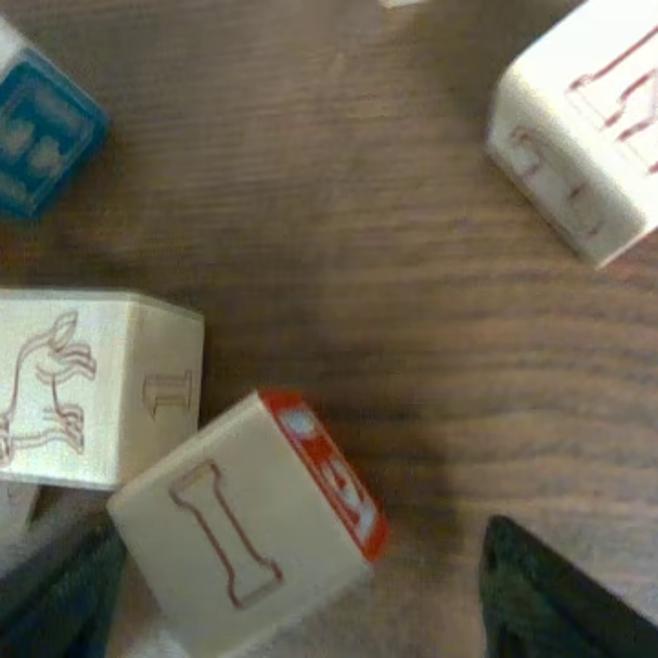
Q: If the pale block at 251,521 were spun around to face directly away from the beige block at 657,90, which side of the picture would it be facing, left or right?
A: Left
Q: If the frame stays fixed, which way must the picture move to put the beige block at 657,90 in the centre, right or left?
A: Left
